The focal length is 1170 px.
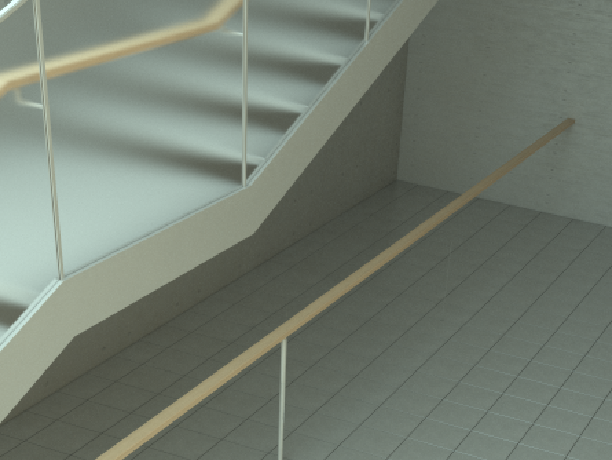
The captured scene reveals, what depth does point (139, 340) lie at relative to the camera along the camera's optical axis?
339 inches

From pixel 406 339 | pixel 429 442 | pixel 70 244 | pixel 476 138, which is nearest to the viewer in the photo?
pixel 70 244

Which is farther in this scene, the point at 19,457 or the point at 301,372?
the point at 301,372

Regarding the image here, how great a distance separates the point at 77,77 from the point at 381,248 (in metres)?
5.99

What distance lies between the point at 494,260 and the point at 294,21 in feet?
15.0

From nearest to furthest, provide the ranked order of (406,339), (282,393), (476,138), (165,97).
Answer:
(165,97) < (282,393) < (406,339) < (476,138)

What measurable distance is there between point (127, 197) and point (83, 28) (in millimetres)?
697

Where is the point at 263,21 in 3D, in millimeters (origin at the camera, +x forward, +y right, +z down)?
(6265, -186, -900)

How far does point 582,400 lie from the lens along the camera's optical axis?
8152 millimetres

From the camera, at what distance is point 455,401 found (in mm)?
8009

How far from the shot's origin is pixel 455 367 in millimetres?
8537

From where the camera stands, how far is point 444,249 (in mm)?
10838

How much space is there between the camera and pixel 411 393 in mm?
8093

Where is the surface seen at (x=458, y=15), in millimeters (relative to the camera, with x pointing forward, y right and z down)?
(12017, 1406, -1811)

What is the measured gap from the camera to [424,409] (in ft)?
25.8

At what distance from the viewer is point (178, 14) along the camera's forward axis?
5.58 metres

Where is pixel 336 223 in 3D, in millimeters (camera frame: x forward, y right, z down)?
(11278, 271, -46)

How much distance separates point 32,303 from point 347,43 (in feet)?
9.57

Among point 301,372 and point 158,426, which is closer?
point 158,426

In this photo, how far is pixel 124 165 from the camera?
5.34 meters

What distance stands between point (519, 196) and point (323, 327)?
3.76m

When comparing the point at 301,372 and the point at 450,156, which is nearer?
the point at 301,372

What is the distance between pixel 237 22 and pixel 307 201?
15.9ft
